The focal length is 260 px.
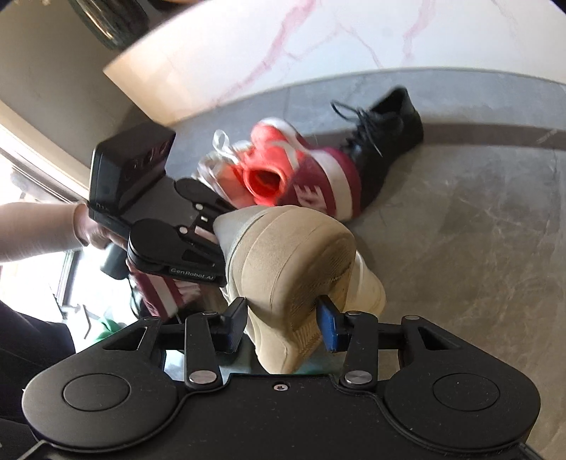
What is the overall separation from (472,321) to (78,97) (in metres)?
1.107

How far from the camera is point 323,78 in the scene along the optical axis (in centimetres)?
52.4

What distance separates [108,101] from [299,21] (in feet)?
2.278

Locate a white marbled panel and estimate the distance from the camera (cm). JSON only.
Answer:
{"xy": [283, 42], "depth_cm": 44.9}

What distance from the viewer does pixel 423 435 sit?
3.3 cm

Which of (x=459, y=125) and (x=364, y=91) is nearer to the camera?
(x=459, y=125)

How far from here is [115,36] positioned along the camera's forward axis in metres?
0.444

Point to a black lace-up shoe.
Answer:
(390,126)

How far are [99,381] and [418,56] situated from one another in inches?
26.03

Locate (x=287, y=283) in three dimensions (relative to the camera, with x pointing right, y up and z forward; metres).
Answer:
(0.005, -0.023, 0.119)

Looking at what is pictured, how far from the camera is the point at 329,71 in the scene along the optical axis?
50.4 cm

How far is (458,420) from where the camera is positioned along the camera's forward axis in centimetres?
3.4

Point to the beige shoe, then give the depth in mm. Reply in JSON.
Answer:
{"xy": [294, 269], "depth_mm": 120}

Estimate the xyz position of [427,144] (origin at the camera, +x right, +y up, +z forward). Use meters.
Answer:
(0.257, 0.150, 0.372)

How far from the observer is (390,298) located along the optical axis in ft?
1.019

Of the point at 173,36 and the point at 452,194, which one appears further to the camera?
the point at 173,36

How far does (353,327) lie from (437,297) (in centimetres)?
27.2

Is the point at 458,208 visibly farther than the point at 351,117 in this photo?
No

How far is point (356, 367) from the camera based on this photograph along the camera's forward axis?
6.1cm

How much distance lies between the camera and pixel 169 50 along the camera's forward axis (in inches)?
18.38

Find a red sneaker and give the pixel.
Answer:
(300,177)
